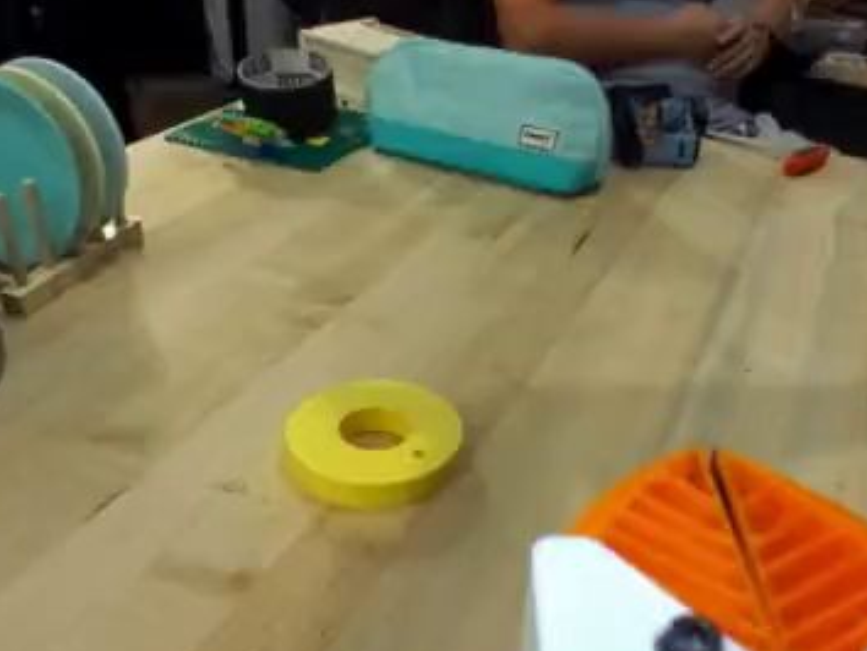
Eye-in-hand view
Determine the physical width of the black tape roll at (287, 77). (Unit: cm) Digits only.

8.1

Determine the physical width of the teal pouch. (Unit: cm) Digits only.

10.1

